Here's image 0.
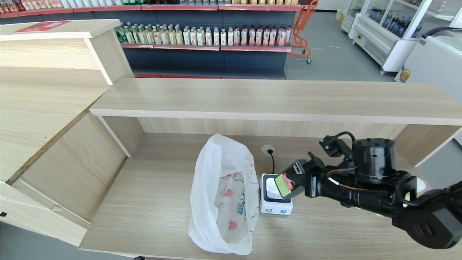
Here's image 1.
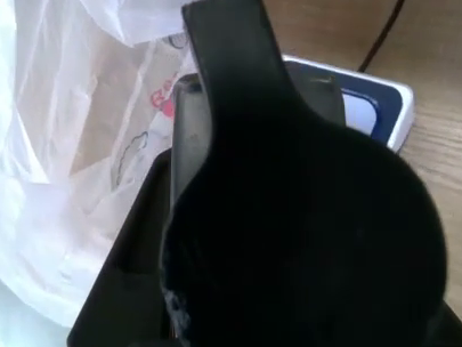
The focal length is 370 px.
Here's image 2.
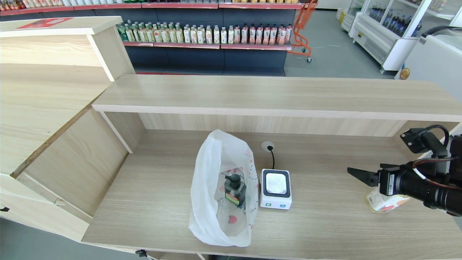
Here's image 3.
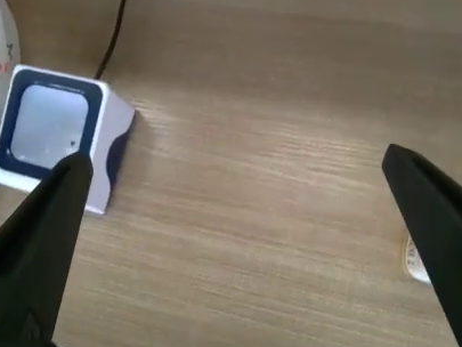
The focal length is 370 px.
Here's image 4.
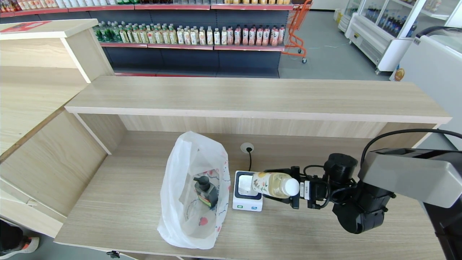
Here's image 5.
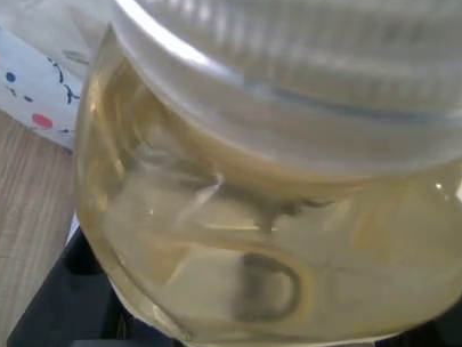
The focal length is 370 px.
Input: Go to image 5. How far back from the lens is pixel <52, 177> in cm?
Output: roughly 23.5cm
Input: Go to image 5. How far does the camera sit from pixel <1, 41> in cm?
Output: roughly 20.9cm
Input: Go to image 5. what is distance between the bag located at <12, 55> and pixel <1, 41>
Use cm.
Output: roughly 0.9cm
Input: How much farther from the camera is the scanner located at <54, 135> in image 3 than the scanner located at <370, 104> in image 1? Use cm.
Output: 5.5cm
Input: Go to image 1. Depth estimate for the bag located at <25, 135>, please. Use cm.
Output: roughly 34.3cm
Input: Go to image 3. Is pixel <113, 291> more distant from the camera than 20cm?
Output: yep
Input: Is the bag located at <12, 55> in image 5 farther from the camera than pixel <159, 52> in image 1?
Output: nope
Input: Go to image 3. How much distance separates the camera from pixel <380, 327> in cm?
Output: roughly 31.9cm
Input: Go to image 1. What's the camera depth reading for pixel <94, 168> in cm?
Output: roughly 39.0cm
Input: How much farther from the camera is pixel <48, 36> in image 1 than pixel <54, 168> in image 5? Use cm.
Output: 9.6cm
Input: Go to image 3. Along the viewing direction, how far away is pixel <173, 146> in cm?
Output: roughly 36.1cm
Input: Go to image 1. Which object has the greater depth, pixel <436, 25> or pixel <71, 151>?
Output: pixel <71, 151>
